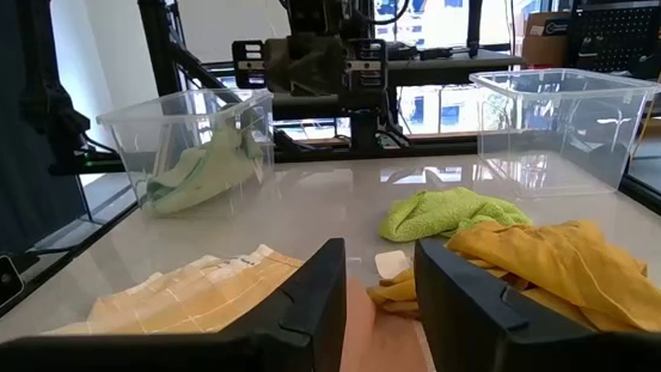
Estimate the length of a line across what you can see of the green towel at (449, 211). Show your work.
True span ≈ 15.0 cm
Edges: (383, 220), (510, 204)
Apparent span = √((510 - 383)² + (220 - 204)²) = 128 px
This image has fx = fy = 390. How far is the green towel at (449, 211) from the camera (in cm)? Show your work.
Depth = focal length · true span / apparent span = 390 · 15.0 / 128 = 45.7 cm
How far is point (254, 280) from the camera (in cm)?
33.8
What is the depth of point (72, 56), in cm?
289.7
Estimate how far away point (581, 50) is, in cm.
224.5
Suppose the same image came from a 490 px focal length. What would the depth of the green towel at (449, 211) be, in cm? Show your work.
Depth = focal length · true span / apparent span = 490 · 15.0 / 128 = 57.4 cm
